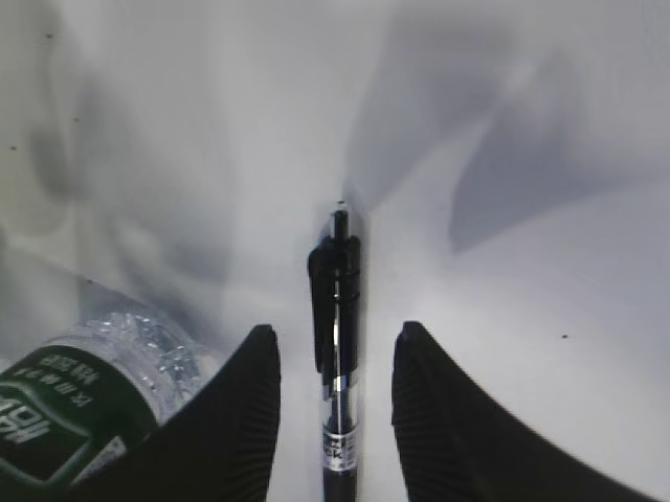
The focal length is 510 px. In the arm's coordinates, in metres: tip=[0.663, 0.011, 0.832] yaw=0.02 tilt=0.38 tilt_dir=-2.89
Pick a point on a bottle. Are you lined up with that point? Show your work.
Bottle: pixel (73, 408)
Going straight down, the gripper lands at: (373, 261)
Error right in the image ≈ -0.073 m
Error up in the image ≈ -0.036 m
Image right, in the arm's axes = (cos(yaw), sin(yaw)) = (cos(0.02), sin(0.02)) = (1.000, 0.020)
Image up, in the arm's axes = (-sin(yaw), cos(yaw)) = (-0.020, 1.000)
Move = error right × image right + error up × image up = -0.073 × (1.000, 0.020) + (-0.036) × (-0.020, 1.000) = (-0.072, -0.037) m
Goal = tip + move = (0.663, 0.011) + (-0.072, -0.037) = (0.591, -0.026) m
Distance to move = √((-0.072)² + (-0.037)²) = 0.081 m
Lined up (within 0.02 m)? 0.081 ≥ 0.02, so no
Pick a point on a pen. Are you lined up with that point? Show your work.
Pen: pixel (336, 277)
Going straight down, the gripper lands at: (373, 261)
Error right in the image ≈ -0.008 m
Error up in the image ≈ -0.002 m
Image right, in the arm's axes = (cos(yaw), sin(yaw)) = (cos(0.02), sin(0.02)) = (1.000, 0.020)
Image up, in the arm's axes = (-sin(yaw), cos(yaw)) = (-0.020, 1.000)
Move = error right × image right + error up × image up = -0.008 × (1.000, 0.020) + (-0.002) × (-0.020, 1.000) = (-0.008, -0.002) m
Goal = tip + move = (0.663, 0.011) + (-0.008, -0.002) = (0.655, 0.009) m
Distance to move = √((-0.008)² + (-0.002)²) = 0.008 m
Lined up (within 0.02 m)? 0.008 < 0.02, so yes
